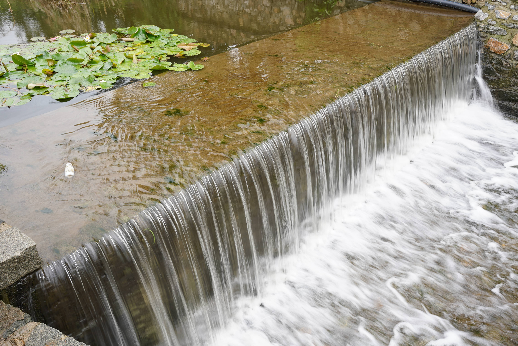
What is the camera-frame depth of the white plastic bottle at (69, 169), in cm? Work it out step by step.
Edge pixels: (69, 162), (69, 177)
Physical size across the line of sight: about 9.8 cm
Apparent size = 177 - 162 = 15 px
Focal length: about 370 px
Depth = focal length * physical size / apparent size = 370 * 9.8 / 15 = 241.7 cm
